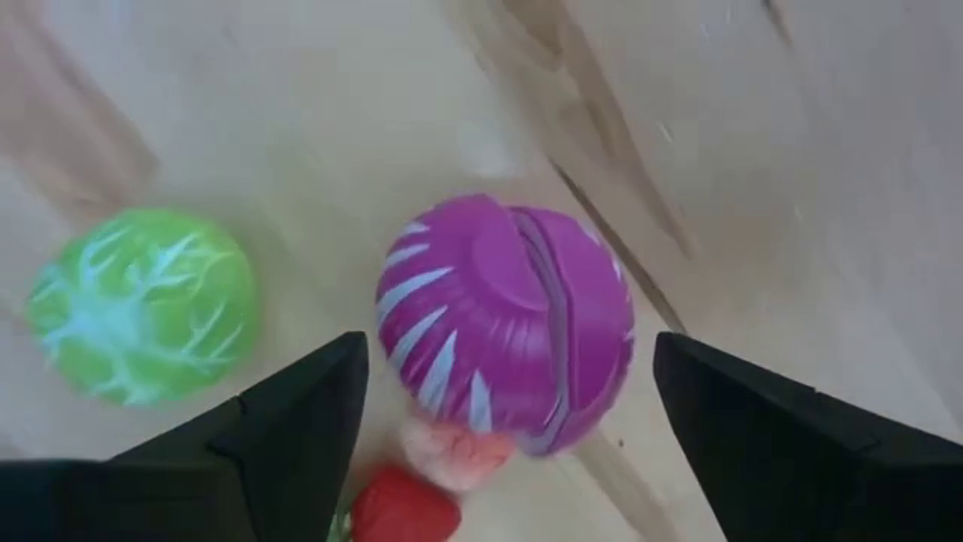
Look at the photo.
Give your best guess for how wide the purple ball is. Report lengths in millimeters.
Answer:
53
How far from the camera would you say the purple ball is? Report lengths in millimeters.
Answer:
90
